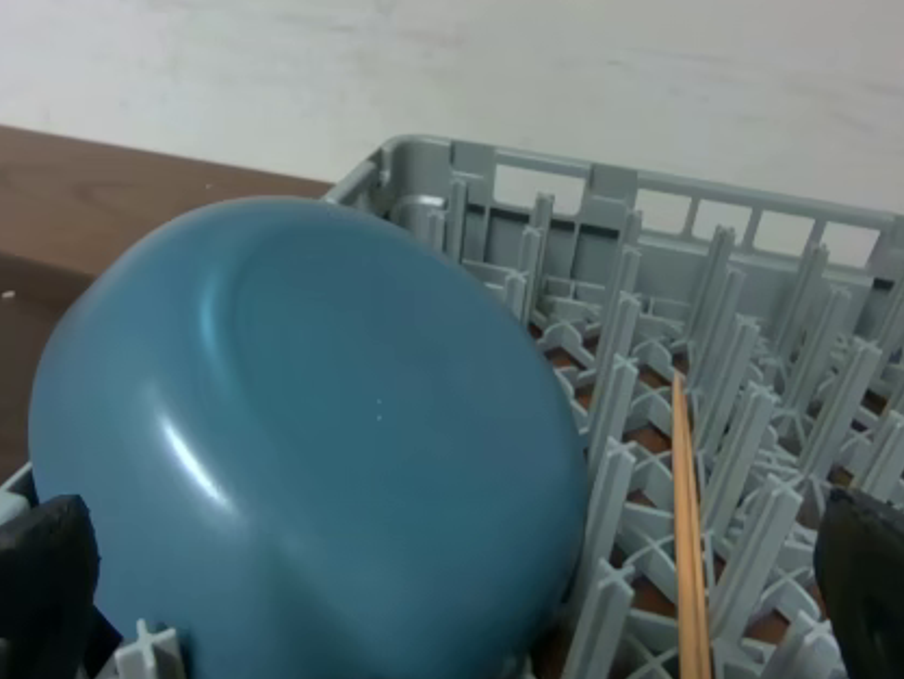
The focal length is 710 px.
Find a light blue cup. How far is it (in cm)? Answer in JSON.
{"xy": [300, 419], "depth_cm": 19.4}
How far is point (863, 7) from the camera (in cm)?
49.6
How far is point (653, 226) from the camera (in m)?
0.479
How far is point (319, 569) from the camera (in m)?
0.174
